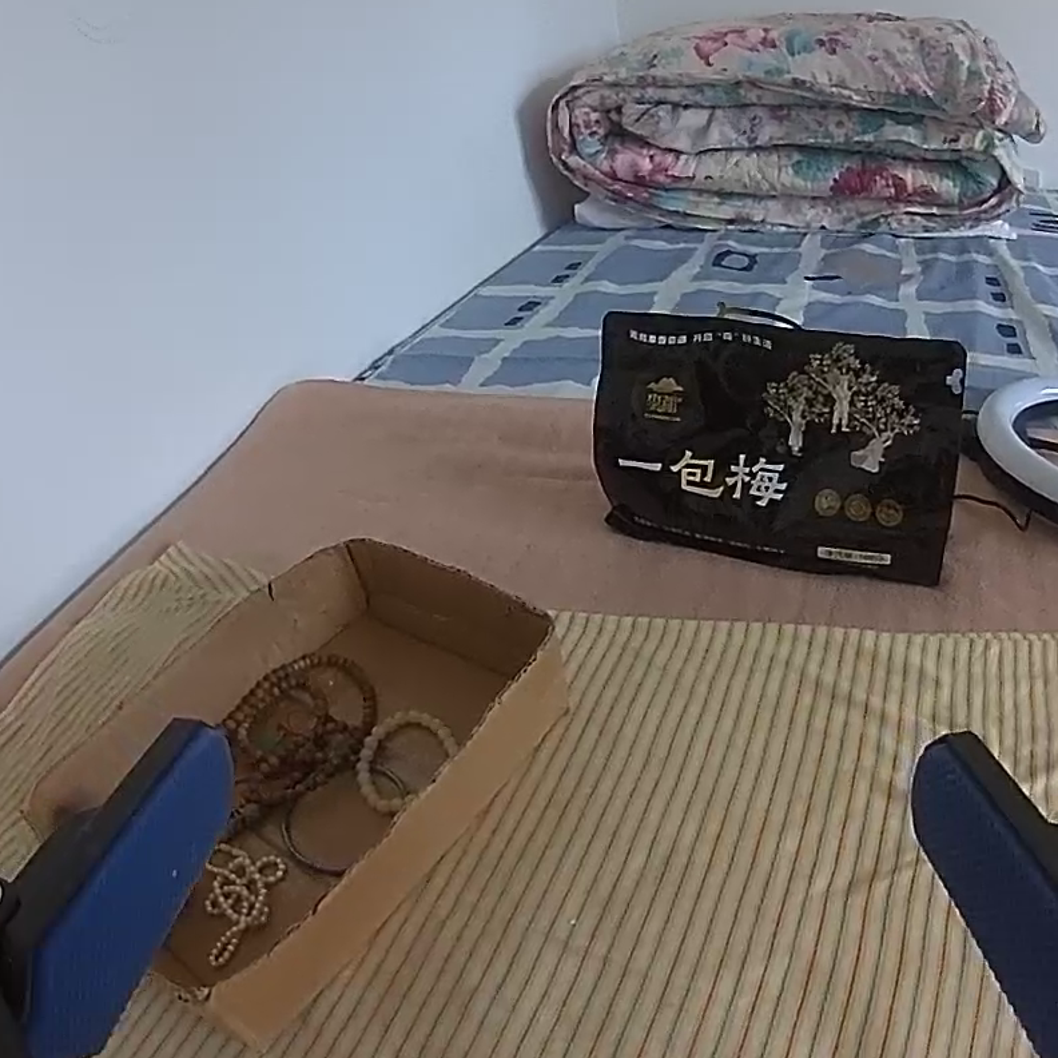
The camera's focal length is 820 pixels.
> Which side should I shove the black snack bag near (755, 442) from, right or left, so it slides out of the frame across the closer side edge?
Left
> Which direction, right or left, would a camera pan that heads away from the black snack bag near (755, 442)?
Left
